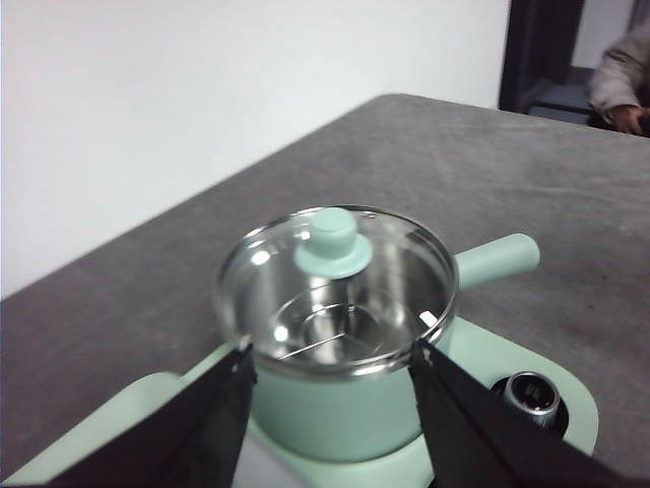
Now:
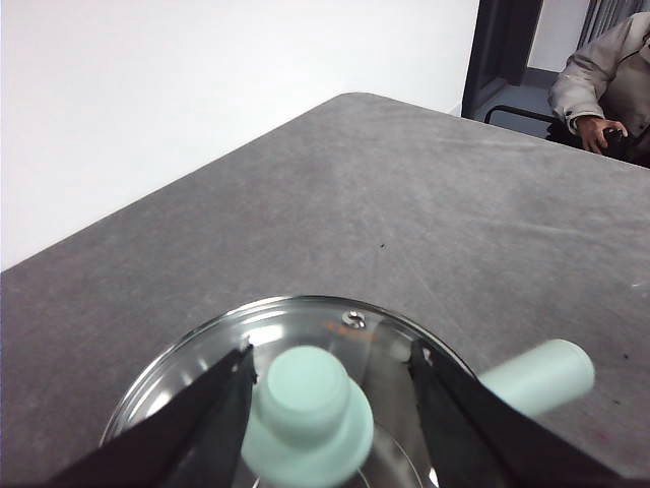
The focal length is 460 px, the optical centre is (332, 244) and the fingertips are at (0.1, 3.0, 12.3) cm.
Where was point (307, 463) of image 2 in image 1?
[333, 264]
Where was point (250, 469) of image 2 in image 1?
[300, 269]
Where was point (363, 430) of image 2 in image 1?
[365, 254]
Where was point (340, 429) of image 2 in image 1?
[351, 252]
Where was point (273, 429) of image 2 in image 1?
[313, 251]
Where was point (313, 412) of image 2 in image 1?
[334, 234]
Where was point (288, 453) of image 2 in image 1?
[322, 261]
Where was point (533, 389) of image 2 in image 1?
[488, 264]
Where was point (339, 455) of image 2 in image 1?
[351, 263]
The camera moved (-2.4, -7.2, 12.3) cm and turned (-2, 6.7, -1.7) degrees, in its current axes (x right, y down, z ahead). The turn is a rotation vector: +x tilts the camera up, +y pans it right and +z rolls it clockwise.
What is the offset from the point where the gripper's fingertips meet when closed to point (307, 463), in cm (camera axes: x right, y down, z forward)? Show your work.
Match in image 1: (333, 264)
Lens distortion: small
With the camera's turn undone = (333, 264) rotated by (2, -6.7, 1.7) degrees = (279, 247)
Parallax in y = 247 − 463 = -216 px
Pixels from centre = 247 − 244 = 3 px
Depth = (focal length × move down − pixels from centre × move ahead) / parallax = (460 × (-7.2) − 3 × 12.3) / (-216) = (-3312 − 36.9) / (-216) = -3348.9 / (-216) = 15.5 cm
Right of the camera = (x − centre x) × depth / focal length = (307 − 332) × 15.5 / 460 = -0.8 cm
Down from the camera = (y − centre y) × depth / focal length = (463 − 244) × 15.5 / 460 = 7.4 cm
From the fingertips = (right, down, depth) − fingertips = (-0.8, 7.4, 15.5) − (0.1, 3.0, 12.3) = (-0.9, 4.4, 3.2) cm
Would closing now pinch that exact spot? no
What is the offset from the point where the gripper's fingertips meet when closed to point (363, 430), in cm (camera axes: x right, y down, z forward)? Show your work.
Match in image 1: (365, 254)
Lens distortion: small
With the camera's turn undone = (365, 254) rotated by (2, -6.7, 1.7) degrees = (311, 238)
Parallax in y = 238 − 430 = -192 px
Pixels from centre = 238 − 244 = -6 px
Depth = (focal length × move down − pixels from centre × move ahead) / parallax = (460 × (-7.2) − (-6) × 12.3) / (-192) = (-3312 − (-73.8)) / (-192) = -3238.2 / (-192) = 16.9 cm
Right of the camera = (x − centre x) × depth / focal length = (363 − 332) × 16.9 / 460 = 1.1 cm
Down from the camera = (y − centre y) × depth / focal length = (430 − 244) × 16.9 / 460 = 6.8 cm
From the fingertips = (right, down, depth) − fingertips = (1.1, 6.8, 16.9) − (0.1, 3.0, 12.3) = (1.0, 3.8, 4.6) cm
Would closing now pinch that exact spot? no
